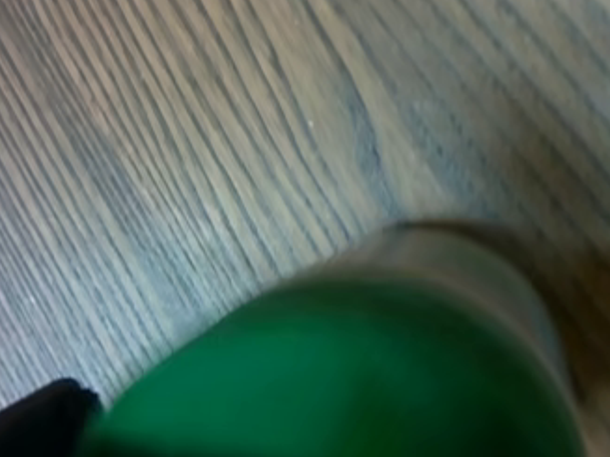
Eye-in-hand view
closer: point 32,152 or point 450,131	Point 450,131.
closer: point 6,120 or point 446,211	Point 446,211.
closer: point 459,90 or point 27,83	Point 459,90.
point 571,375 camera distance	13.8 cm.
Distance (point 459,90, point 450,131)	1.0 cm.
